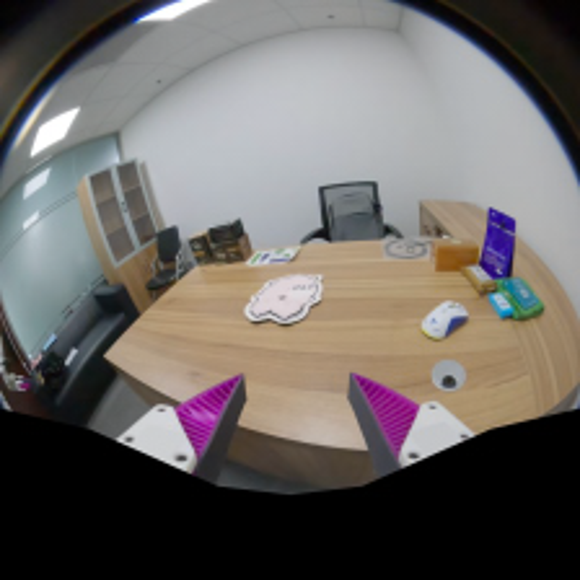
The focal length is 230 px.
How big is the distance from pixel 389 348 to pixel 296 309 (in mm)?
237

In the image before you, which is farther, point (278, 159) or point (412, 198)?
point (278, 159)

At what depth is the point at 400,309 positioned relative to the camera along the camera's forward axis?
46.5 cm

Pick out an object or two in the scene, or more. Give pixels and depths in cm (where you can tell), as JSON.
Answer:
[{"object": "flowery white mouse mat", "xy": [280, 301], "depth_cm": 58.8}, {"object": "wooden table", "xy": [312, 350], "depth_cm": 42.7}, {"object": "purple upright card", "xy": [498, 249]}, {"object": "black office chair", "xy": [348, 211], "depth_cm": 134.3}, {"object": "teal box", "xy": [513, 301]}]

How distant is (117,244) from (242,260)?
191.3 centimetres

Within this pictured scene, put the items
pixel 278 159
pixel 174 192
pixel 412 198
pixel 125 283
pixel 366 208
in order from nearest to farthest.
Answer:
pixel 366 208 → pixel 412 198 → pixel 278 159 → pixel 125 283 → pixel 174 192

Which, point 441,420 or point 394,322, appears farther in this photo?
point 394,322

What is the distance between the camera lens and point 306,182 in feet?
5.919

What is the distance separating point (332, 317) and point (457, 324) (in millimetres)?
279

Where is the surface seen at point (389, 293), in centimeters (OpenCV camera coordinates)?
(24.5, 1.1, 52.2)

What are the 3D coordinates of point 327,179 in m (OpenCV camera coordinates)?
(0.313, -0.924, 1.741)

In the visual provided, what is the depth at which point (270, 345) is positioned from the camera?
18.31 inches

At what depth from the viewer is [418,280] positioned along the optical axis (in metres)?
0.534

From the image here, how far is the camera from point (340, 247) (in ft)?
2.723

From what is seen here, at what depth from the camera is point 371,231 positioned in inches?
50.74

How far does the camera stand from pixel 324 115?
142.4cm

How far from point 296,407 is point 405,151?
190.5cm

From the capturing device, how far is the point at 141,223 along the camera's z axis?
2.170m
